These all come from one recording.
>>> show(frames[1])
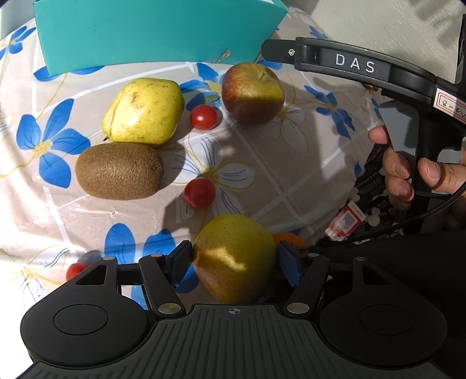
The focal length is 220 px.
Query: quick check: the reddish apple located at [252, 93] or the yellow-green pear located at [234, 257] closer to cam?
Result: the yellow-green pear
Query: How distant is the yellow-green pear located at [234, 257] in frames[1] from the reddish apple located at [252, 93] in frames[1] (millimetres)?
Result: 148 millimeters
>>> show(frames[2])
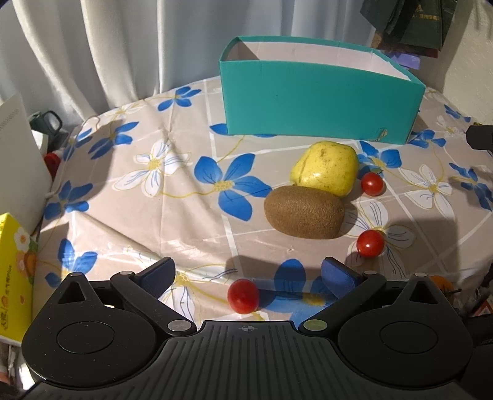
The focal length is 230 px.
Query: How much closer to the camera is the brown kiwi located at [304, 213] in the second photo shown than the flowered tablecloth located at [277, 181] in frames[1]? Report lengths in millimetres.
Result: 49 millimeters
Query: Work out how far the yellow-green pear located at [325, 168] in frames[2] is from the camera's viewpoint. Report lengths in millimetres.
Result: 198 millimeters
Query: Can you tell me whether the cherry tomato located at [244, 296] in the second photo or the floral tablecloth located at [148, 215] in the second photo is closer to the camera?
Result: the cherry tomato
